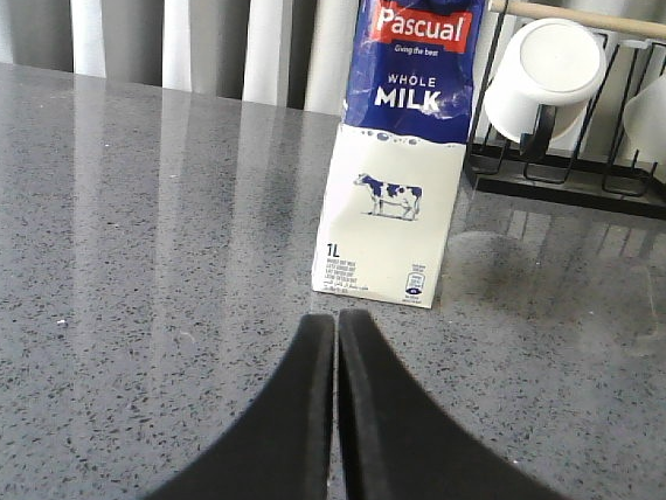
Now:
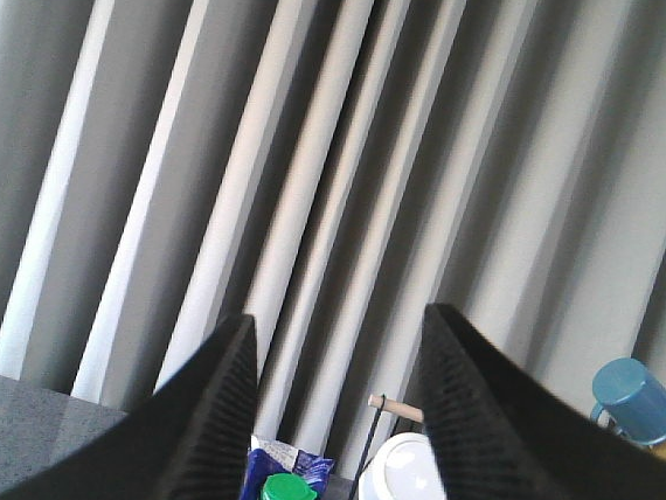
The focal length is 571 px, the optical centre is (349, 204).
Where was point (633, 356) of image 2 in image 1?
out of view
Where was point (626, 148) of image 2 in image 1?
out of view
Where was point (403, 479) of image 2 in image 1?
[543, 63]
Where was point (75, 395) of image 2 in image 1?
[167, 85]
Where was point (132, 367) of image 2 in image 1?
[217, 49]
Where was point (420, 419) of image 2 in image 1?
[550, 13]
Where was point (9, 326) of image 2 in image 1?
[80, 18]
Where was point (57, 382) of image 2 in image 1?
[147, 78]
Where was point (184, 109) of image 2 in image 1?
out of view
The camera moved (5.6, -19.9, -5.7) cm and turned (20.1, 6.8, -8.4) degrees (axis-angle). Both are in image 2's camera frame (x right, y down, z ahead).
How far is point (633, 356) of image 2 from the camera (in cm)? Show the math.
Match in image 1: out of view, so can't triangulate
Depth: about 88.0 cm
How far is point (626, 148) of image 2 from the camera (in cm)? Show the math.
Match in image 1: out of view, so can't triangulate
Depth: about 83.5 cm
